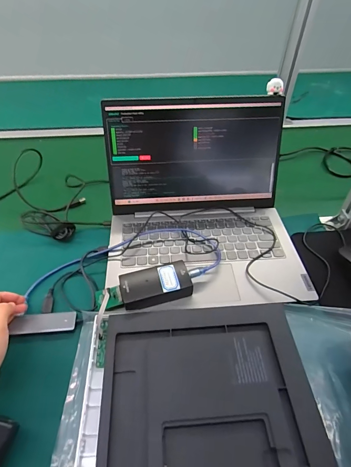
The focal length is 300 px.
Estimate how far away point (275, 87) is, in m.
0.515
